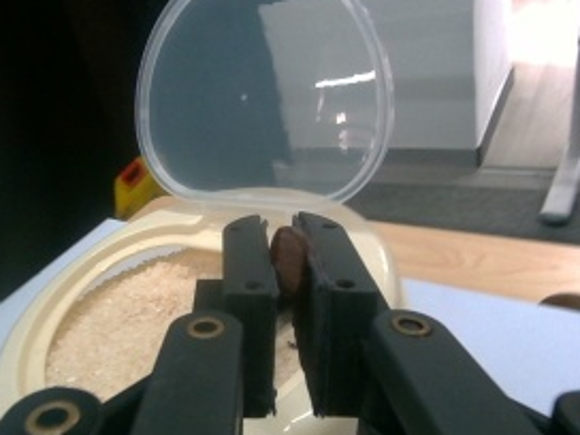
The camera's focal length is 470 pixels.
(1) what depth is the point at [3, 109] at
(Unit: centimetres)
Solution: Around 110.2 centimetres.
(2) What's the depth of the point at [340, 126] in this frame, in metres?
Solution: Roughly 0.224 metres.
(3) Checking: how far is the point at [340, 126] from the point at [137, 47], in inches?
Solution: 54.2 inches
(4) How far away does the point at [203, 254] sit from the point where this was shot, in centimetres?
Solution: It's about 27.2 centimetres away.
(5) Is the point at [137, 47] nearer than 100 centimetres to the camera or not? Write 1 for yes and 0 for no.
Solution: 0
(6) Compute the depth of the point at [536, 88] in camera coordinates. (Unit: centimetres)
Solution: Its depth is about 228.4 centimetres.
